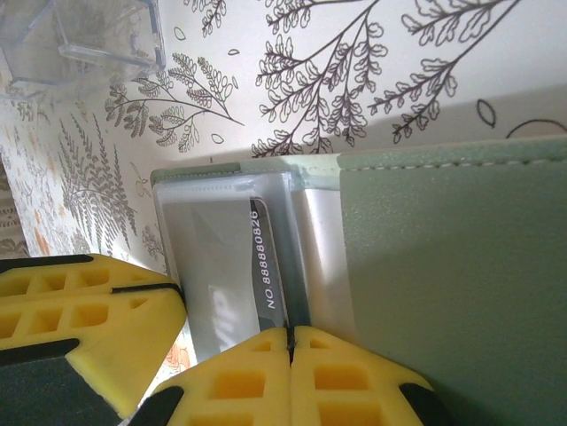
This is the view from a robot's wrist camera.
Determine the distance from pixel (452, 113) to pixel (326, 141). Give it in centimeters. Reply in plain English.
Estimated: 2.9 cm.

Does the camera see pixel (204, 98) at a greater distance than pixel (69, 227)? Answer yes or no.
no

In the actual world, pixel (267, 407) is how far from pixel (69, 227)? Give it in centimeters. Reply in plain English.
It comes to 31.0 cm.

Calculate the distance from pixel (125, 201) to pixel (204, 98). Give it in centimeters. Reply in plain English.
It comes to 10.2 cm.

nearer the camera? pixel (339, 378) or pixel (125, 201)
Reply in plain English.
It looks like pixel (339, 378) is nearer.

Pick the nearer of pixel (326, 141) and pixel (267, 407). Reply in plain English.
Pretty sure it's pixel (267, 407).

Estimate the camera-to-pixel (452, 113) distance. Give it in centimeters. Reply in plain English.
That's 6.1 cm.

